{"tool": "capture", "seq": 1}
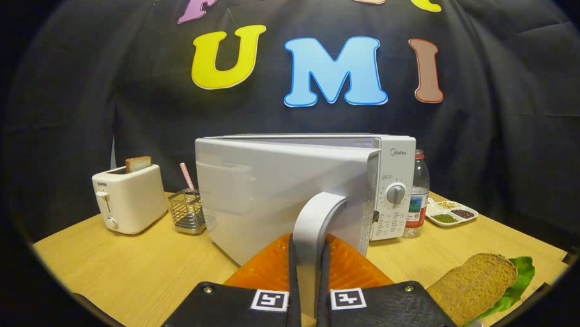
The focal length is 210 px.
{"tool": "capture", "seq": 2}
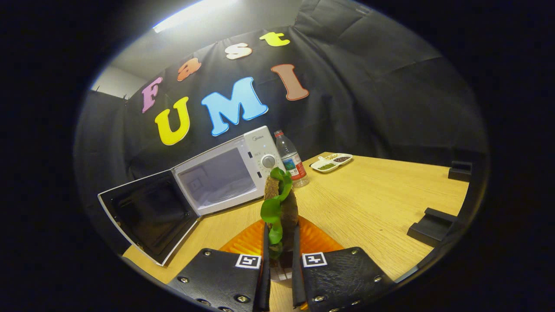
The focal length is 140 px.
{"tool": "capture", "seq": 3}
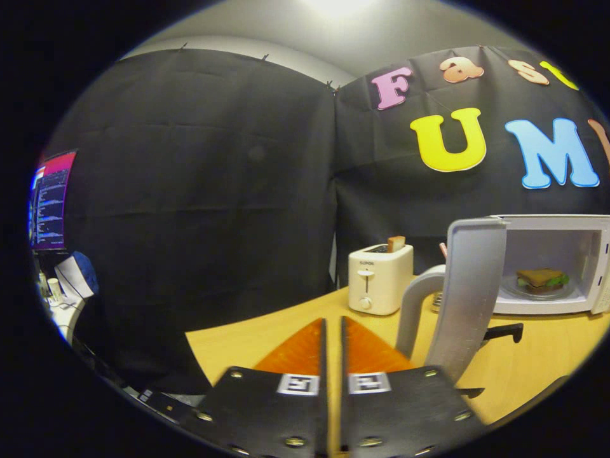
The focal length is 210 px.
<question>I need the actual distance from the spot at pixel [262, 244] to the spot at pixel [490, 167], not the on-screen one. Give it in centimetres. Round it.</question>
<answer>About 92 centimetres, straight-line.</answer>
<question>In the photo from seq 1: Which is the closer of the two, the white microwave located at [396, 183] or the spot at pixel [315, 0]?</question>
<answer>That would be the white microwave located at [396, 183].</answer>
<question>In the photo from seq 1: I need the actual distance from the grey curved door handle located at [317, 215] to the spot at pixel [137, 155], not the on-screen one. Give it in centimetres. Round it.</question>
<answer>95 centimetres or so.</answer>
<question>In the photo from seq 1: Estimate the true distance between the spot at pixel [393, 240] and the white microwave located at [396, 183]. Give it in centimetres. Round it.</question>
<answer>About 15 centimetres apart.</answer>
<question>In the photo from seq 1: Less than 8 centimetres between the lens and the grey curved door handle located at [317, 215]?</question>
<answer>No</answer>
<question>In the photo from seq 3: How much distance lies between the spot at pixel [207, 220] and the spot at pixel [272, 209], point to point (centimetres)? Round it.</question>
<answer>Straight line: 27 centimetres.</answer>
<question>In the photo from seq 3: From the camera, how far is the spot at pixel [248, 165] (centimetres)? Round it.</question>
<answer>Close to 81 centimetres.</answer>
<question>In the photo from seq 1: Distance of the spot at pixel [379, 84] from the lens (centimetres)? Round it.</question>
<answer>Maybe 61 centimetres.</answer>
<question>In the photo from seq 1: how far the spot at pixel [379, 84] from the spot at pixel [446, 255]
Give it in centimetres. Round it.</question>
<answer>About 61 centimetres apart.</answer>
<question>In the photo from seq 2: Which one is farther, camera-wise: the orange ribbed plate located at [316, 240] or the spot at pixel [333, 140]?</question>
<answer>The spot at pixel [333, 140] is further.</answer>
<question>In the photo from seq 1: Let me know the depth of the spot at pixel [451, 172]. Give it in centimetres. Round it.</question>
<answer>Its depth is about 64 centimetres.</answer>
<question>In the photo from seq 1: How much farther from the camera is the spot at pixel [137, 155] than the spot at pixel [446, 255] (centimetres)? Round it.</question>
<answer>by 49 centimetres</answer>
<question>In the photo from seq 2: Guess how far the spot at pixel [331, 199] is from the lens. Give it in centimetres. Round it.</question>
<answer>The spot at pixel [331, 199] sits about 30 centimetres away.</answer>
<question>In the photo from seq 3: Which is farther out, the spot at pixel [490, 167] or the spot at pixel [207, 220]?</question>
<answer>The spot at pixel [207, 220] is further away.</answer>
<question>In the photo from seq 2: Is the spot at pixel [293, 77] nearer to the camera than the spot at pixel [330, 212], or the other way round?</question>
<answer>The spot at pixel [330, 212], by the look of it.</answer>
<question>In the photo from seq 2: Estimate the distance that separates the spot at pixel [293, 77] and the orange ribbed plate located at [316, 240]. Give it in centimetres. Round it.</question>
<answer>~90 centimetres</answer>
